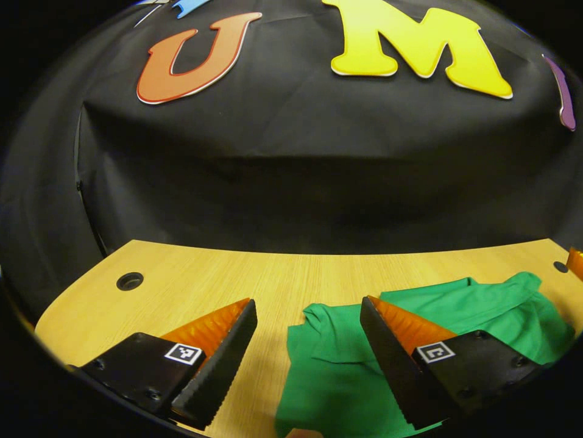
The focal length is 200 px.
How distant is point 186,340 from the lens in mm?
69

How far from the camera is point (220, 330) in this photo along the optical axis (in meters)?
0.085

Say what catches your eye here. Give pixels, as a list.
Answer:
- wooden table (277,274)
- black booth wall (307,182)
- green shirt (339,372)
- short sleeve (320,319)

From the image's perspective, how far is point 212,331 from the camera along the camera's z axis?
0.272 ft

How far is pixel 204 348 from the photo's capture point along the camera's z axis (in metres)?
0.066

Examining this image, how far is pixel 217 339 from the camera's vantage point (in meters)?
0.076
